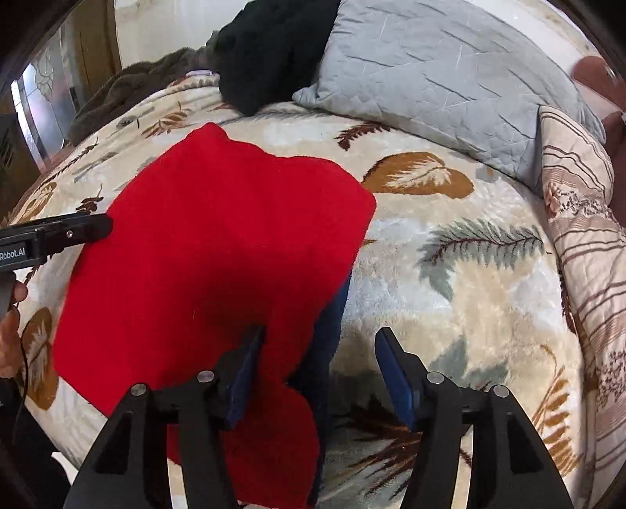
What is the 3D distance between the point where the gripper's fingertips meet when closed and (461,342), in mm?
93

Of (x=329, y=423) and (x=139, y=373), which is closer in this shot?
(x=139, y=373)

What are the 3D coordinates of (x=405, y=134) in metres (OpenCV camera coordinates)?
(0.147, -0.219, 0.334)

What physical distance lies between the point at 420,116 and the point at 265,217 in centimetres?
33.2

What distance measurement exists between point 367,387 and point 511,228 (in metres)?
0.253

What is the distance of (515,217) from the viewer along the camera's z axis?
0.749ft

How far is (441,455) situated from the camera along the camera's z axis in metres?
0.040

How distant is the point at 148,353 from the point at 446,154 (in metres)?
0.419

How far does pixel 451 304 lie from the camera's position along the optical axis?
14.4 cm

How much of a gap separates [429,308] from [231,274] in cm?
12.0

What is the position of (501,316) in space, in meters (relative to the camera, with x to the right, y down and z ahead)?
(0.148, 0.039, 0.148)

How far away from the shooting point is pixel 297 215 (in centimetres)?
13.1

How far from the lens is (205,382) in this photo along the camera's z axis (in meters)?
0.068

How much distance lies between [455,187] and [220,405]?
0.309 m

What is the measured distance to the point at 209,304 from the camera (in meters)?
0.104

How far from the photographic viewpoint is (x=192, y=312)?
0.101 m

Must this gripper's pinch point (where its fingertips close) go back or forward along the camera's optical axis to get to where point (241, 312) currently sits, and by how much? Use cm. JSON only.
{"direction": "back", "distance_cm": 2.5}

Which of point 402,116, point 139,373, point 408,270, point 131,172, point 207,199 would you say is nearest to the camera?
point 139,373

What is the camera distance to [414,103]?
0.289 m

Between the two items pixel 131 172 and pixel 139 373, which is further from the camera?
pixel 131 172

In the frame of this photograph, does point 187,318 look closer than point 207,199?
Yes

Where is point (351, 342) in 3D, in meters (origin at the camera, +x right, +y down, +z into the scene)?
(0.020, 0.043, 0.135)

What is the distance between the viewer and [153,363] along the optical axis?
0.087 metres

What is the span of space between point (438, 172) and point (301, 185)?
0.218 meters

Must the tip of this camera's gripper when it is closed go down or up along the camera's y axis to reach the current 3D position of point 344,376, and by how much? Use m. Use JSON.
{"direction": "down", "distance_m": 0.024}

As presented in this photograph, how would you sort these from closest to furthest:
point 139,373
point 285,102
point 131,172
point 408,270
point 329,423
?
point 139,373, point 329,423, point 408,270, point 131,172, point 285,102

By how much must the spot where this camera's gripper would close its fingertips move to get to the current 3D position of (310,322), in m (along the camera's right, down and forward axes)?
(-0.004, -0.013, -0.029)
